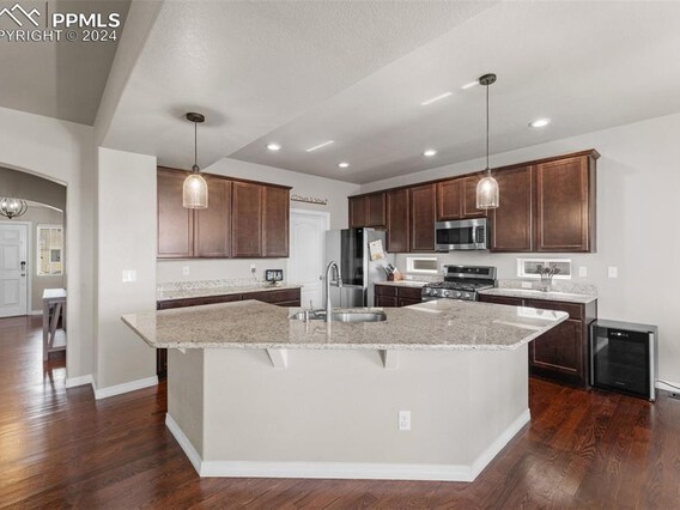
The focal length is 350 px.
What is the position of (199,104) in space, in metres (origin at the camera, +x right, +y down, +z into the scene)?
(-0.91, -0.98, 2.29)

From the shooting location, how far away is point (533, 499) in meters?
1.82

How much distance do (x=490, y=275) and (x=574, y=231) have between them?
1.15 metres

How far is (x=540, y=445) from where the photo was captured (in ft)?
7.57

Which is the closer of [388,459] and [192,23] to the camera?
[192,23]

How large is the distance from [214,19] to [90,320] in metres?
3.40

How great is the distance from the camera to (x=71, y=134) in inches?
140

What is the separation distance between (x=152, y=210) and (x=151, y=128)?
111 cm

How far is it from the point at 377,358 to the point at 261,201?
3262mm

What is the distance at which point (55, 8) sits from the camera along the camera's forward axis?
2.02 metres

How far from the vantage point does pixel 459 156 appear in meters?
4.59

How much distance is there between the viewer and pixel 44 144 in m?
3.42

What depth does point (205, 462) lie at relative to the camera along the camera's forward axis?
2079 mm

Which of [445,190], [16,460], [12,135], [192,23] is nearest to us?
[192,23]

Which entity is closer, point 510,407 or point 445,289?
point 510,407

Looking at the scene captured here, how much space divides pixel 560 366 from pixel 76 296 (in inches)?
195

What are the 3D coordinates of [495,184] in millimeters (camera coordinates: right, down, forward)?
(1144, -514, 2491)

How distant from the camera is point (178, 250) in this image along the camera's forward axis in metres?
4.04

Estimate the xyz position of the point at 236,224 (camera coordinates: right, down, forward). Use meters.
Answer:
(-1.32, -0.39, 4.49)

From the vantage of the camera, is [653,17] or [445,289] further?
[445,289]

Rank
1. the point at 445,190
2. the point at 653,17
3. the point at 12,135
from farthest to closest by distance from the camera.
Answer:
the point at 445,190 > the point at 12,135 > the point at 653,17

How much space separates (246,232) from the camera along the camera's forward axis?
15.0 ft

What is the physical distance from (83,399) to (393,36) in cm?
387
